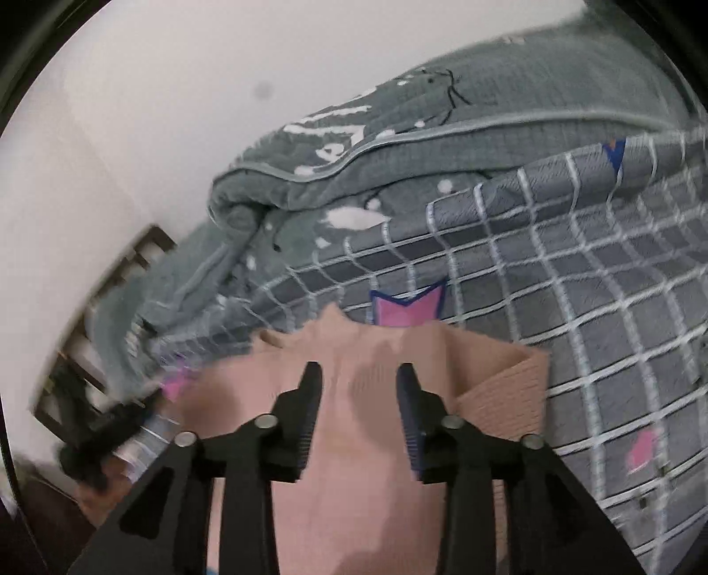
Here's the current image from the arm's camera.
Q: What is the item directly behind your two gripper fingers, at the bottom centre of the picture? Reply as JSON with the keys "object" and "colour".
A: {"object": "knitted garment", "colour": "pink"}
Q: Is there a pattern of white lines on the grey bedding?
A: Yes, white lines cross it in a grid.
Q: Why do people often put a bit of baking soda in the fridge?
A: To absorb odours
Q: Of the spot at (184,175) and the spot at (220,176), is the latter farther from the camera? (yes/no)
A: No.
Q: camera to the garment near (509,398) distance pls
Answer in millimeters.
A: The camera is 124 mm from the garment near (509,398).
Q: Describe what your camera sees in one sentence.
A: Two black gripper fingers are in front of a pink knitted garment lying on grey checked bedding, with a bunched-up grey-green printed blanket behind it and another gripper and a hand at the left.
